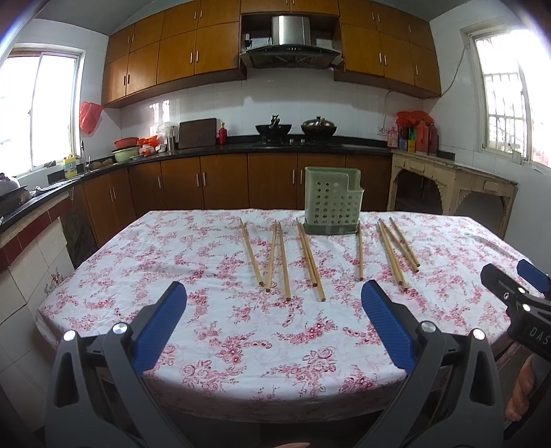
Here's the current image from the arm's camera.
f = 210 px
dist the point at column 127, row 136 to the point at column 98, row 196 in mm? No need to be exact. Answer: 1249
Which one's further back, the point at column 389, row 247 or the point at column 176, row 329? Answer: point at column 389, row 247
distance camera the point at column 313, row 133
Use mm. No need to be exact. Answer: 1661
